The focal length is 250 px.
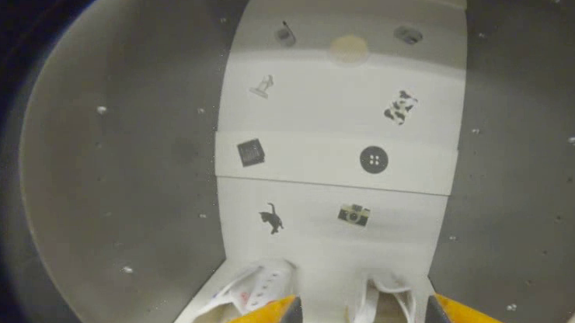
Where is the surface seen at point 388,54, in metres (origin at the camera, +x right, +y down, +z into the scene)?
(0.128, -0.184, 0.318)

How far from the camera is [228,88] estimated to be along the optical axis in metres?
0.37

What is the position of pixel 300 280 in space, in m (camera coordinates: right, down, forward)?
(0.011, 0.201, 0.342)

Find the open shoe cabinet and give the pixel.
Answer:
(114, 176)

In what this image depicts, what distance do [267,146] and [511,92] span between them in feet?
1.03

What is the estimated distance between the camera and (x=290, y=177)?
36.2 cm

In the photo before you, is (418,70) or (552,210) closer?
(552,210)

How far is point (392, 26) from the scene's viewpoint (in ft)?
1.03

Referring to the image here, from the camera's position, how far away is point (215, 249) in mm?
375

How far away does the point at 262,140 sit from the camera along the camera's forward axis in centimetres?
36.8

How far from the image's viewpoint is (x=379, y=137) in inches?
12.95

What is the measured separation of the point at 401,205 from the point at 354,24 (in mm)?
324

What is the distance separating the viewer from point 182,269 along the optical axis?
0.28m

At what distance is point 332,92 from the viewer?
341mm

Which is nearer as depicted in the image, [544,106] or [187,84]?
[544,106]

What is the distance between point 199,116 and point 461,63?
37.6 centimetres

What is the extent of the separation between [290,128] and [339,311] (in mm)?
290

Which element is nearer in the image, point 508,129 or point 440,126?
point 508,129
